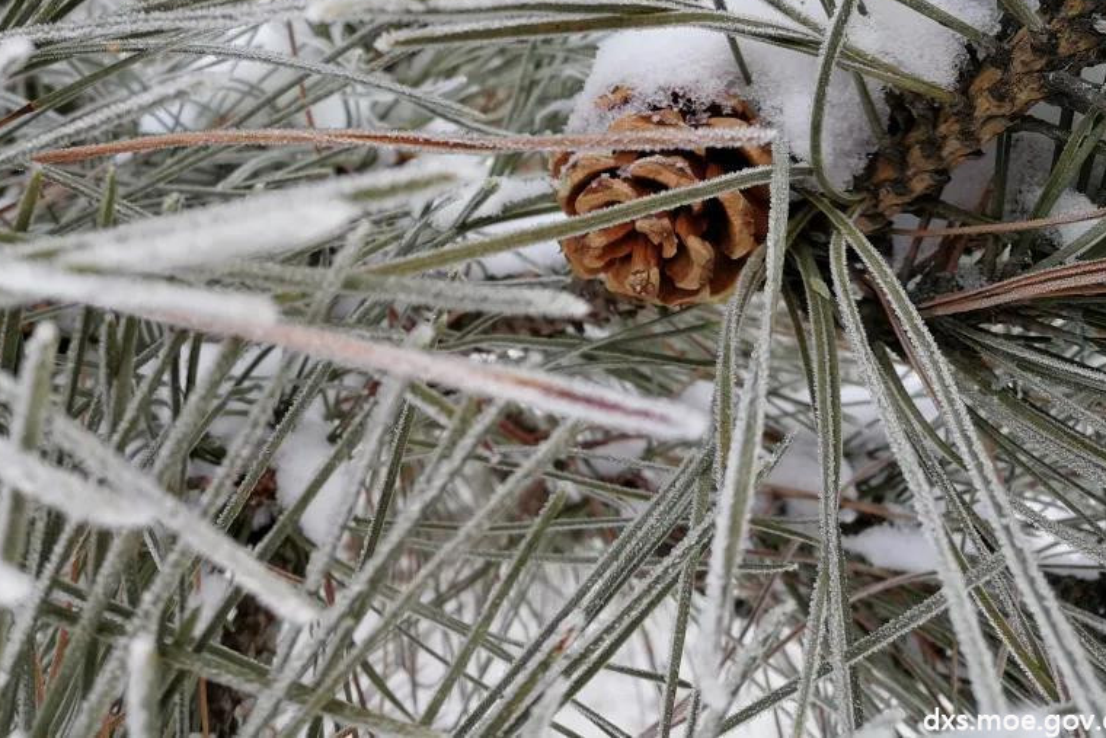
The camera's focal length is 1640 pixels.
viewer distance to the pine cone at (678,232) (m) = 0.304
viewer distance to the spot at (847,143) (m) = 0.311
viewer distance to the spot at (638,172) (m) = 0.302
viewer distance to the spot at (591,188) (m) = 0.307
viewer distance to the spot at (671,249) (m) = 0.305
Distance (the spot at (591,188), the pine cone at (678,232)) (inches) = 0.7
